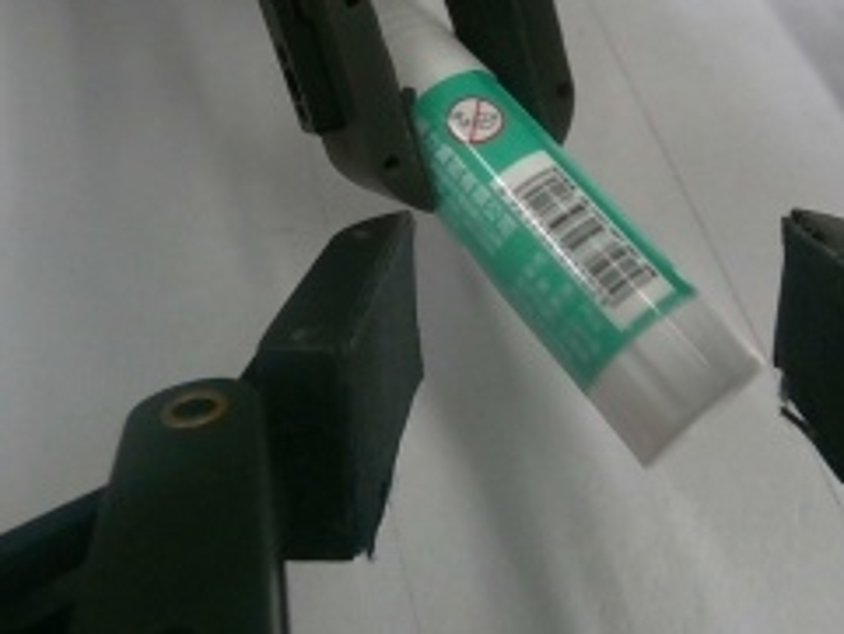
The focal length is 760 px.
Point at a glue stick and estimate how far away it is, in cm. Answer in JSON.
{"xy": [621, 320], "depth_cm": 11.3}
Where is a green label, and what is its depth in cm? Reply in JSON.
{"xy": [586, 281], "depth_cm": 11.6}
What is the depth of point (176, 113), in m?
0.195
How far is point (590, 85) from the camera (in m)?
0.219
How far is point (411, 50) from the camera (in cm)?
13.7
